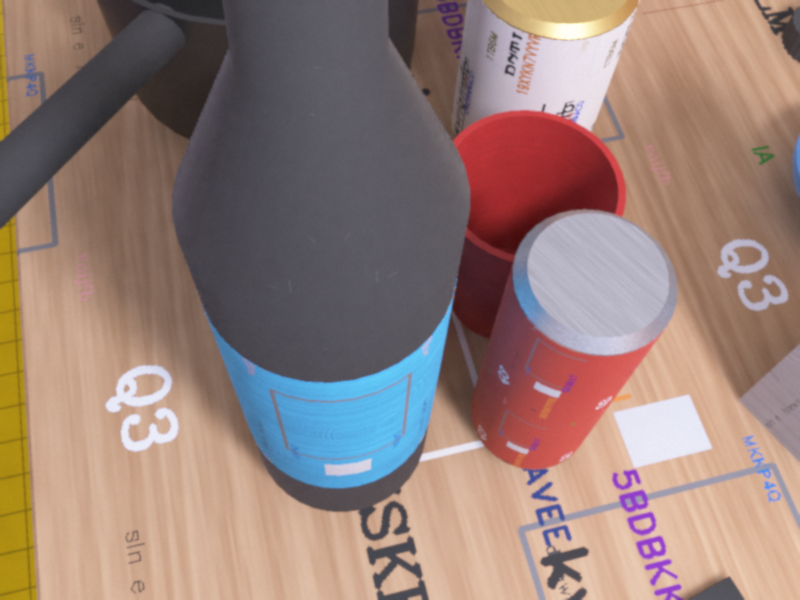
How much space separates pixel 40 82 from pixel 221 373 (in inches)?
8.10

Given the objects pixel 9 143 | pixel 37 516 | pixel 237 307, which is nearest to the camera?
pixel 237 307

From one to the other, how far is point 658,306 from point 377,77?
0.448ft

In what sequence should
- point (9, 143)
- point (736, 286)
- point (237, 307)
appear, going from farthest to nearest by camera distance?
point (736, 286)
point (9, 143)
point (237, 307)

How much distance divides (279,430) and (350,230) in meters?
0.116

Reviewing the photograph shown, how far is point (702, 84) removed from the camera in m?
0.483

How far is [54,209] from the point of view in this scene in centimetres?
43.1

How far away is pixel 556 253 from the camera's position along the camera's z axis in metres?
0.272

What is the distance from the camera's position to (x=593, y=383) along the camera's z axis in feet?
0.926

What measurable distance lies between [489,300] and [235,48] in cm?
21.8

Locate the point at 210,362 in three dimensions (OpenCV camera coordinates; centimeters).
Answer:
(-8.8, 2.9, 39.6)

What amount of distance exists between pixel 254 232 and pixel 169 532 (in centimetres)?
21.7

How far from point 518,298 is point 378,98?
11.4 centimetres

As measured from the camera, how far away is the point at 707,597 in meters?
0.350

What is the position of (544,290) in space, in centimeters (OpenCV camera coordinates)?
(4.5, -0.3, 26.6)

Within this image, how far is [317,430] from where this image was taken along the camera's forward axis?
0.882ft

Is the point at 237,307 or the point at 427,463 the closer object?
the point at 237,307

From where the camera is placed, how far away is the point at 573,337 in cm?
26.1

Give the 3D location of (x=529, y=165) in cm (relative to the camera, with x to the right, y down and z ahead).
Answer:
(5.7, -5.9, 37.4)

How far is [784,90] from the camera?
48.3cm

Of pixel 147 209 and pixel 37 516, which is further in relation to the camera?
pixel 147 209

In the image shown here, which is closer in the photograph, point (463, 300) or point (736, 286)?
point (463, 300)

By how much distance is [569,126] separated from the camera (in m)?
0.349
